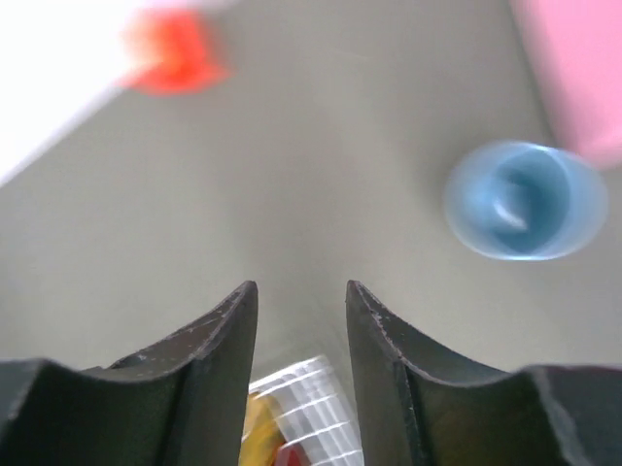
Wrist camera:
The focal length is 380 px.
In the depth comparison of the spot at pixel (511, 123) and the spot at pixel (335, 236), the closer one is the spot at pixel (511, 123).
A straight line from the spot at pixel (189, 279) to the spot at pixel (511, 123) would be 39 centimetres long.
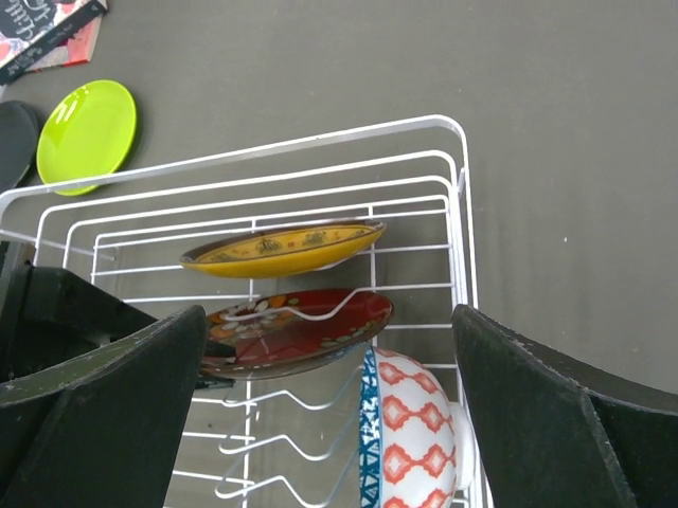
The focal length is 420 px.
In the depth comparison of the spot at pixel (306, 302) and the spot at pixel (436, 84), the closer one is the spot at pixel (306, 302).
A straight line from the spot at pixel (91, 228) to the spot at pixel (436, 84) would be 41 centimetres long.
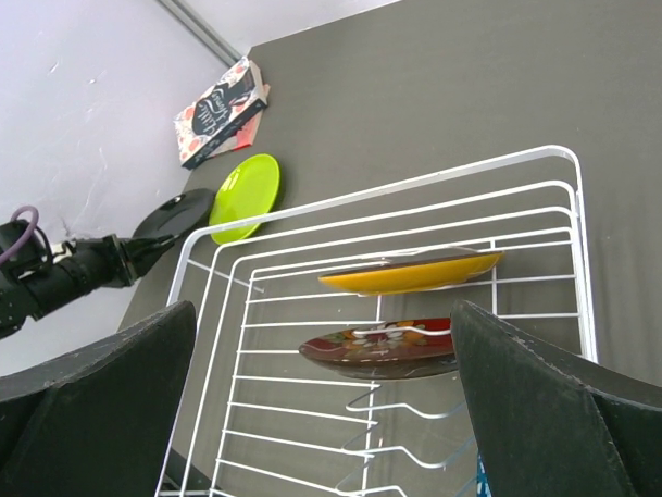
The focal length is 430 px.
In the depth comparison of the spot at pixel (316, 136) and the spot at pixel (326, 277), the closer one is the spot at pixel (326, 277).
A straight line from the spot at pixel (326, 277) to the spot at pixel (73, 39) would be 68 centimetres long.
